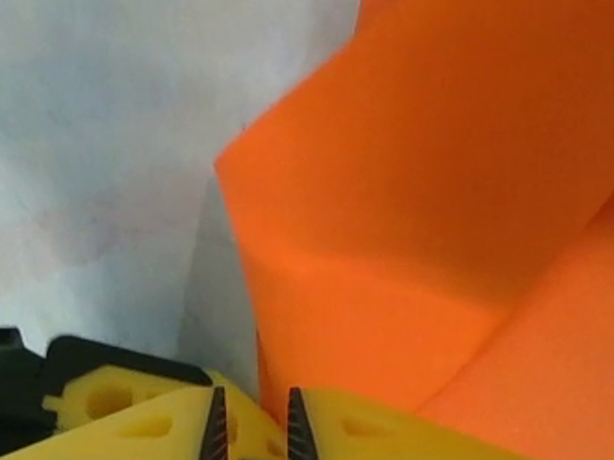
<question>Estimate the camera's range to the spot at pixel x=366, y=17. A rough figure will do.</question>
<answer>Depth: 12 centimeters.</answer>
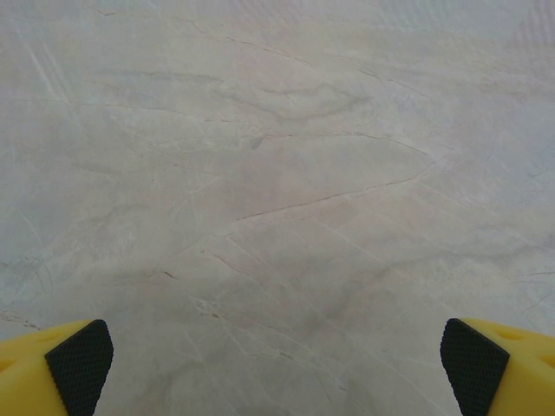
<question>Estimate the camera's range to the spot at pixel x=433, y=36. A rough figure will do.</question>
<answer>Depth: 27 centimeters.</answer>
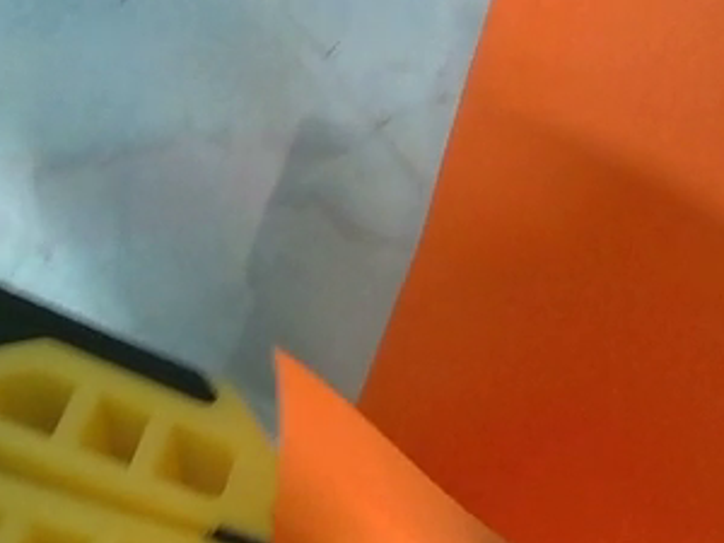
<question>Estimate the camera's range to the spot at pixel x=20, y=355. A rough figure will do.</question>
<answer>Depth: 14 centimeters.</answer>
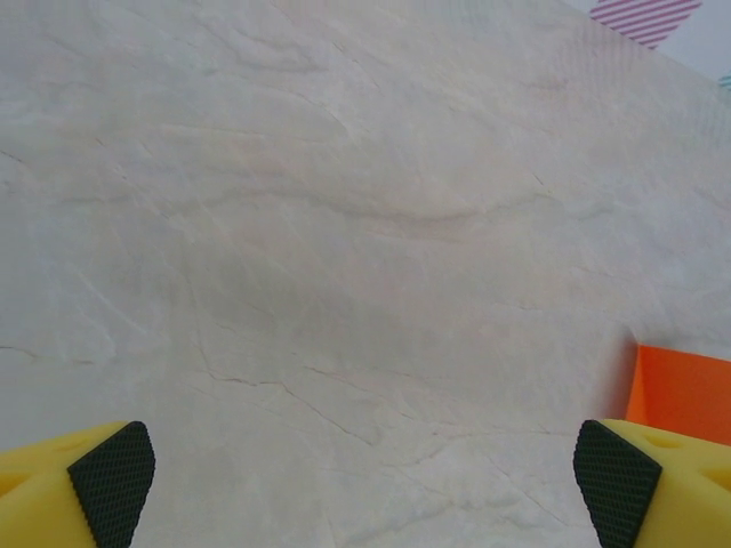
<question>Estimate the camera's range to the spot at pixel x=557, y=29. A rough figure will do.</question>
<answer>Depth: 45 centimeters.</answer>
